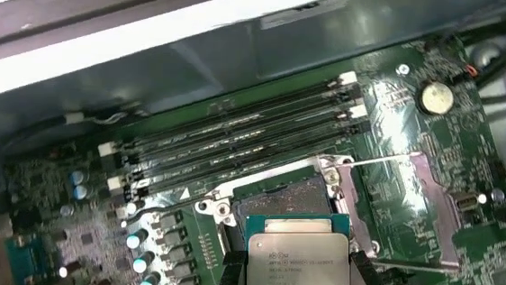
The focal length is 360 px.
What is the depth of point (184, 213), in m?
0.222
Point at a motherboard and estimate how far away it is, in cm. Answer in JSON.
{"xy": [377, 138], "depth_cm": 22.7}
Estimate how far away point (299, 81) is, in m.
0.226
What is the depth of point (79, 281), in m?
0.219
